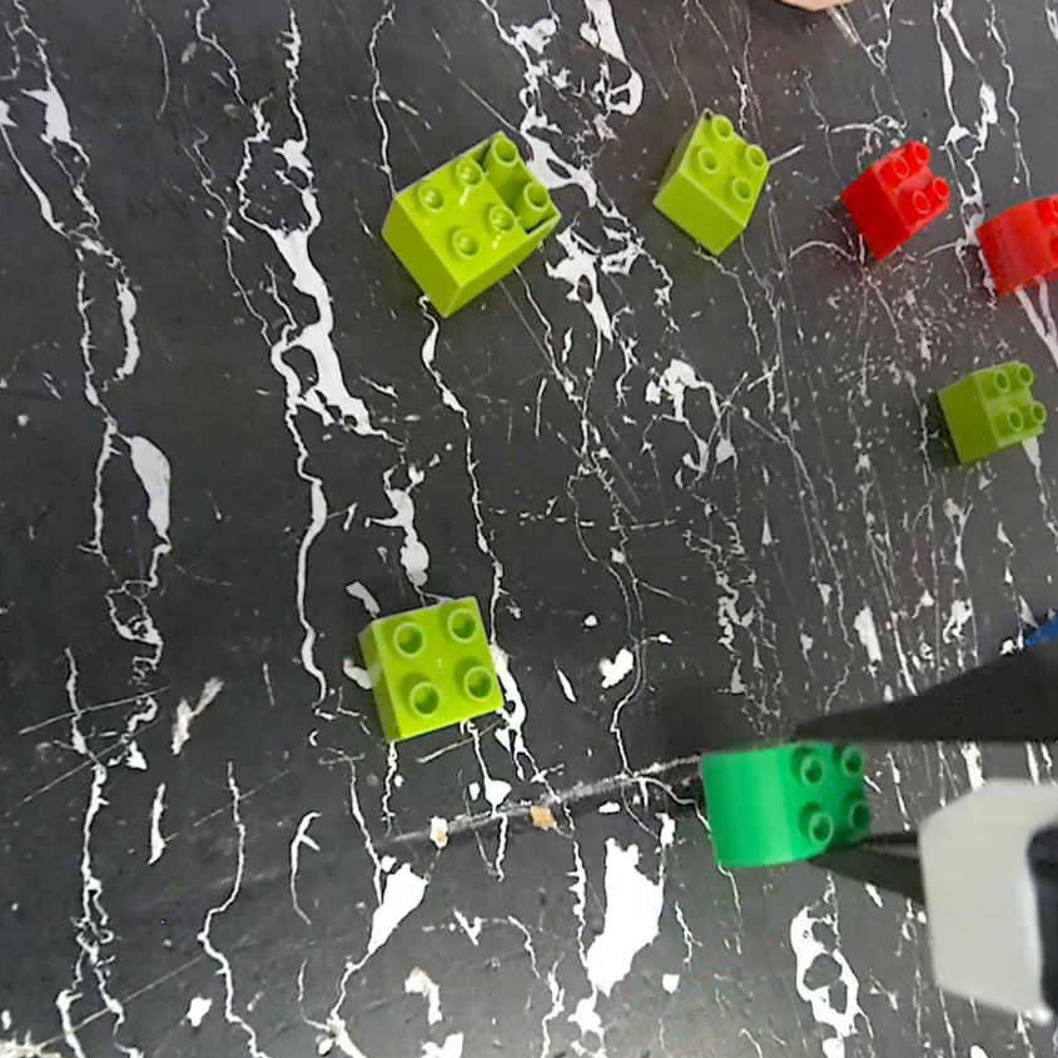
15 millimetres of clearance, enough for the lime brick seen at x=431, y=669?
no
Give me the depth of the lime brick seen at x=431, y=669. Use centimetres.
That's 23.2 centimetres.
